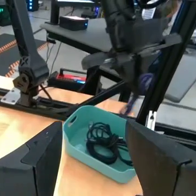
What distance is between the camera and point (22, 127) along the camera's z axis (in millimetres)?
483

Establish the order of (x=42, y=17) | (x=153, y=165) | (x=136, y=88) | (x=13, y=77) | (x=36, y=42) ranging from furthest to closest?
(x=42, y=17) > (x=36, y=42) > (x=13, y=77) > (x=136, y=88) > (x=153, y=165)

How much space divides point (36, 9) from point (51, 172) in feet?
21.986

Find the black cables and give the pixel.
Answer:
(103, 142)

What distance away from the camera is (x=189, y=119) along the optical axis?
7.417 feet

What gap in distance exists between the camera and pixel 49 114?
1.762 ft

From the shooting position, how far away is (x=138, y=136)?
0.089 meters

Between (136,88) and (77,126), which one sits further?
(77,126)

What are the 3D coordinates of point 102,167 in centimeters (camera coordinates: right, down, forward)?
(0.9, 15.6, 39.6)

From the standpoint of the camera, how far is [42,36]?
12.395 ft

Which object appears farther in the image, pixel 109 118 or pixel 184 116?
pixel 184 116

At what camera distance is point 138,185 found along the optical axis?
0.416 metres

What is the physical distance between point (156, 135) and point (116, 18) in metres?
0.268

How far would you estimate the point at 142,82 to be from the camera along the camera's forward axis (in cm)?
34.2

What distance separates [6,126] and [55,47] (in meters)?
3.203

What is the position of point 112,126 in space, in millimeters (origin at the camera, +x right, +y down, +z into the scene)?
(38, 77, 491)

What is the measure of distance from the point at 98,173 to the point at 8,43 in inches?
135.80

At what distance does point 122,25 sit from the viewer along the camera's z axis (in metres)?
0.304

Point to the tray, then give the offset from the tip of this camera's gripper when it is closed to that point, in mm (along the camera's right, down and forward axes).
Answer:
(80, 144), offset (-45, 106, 370)
